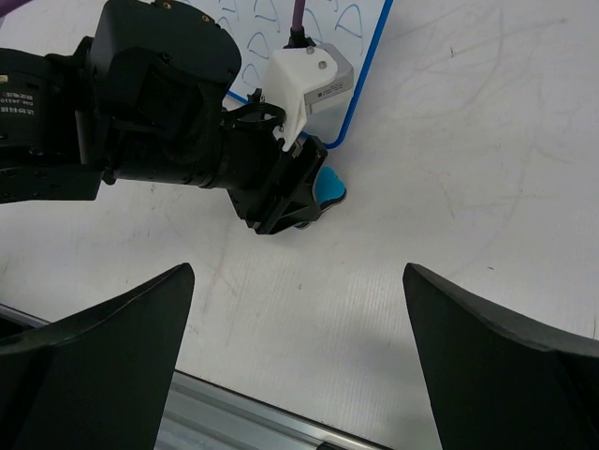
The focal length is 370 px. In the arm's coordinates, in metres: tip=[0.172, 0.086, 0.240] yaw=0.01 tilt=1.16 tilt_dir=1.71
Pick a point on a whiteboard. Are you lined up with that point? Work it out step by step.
Whiteboard: pixel (258, 23)
Where the gripper would land if it went straight down: (367, 304)
Gap right in the image ≈ -0.103 m
Gap up in the image ≈ 0.316 m
Image right, in the arm's axes = (cos(yaw), sin(yaw)) = (cos(0.01), sin(0.01)) = (1.000, 0.010)
Image up, in the arm's axes = (-sin(yaw), cos(yaw)) = (-0.010, 1.000)
Move = gap right × image right + gap up × image up = -0.103 × (1.000, 0.010) + 0.316 × (-0.010, 1.000) = (-0.106, 0.315) m
Target = tip + move = (0.172, 0.086) + (-0.106, 0.315) = (0.066, 0.401) m
Length of the move = √((-0.106)² + 0.315²) = 0.332 m
Lined up (within 0.02 m)? 0.332 ≥ 0.02, so no
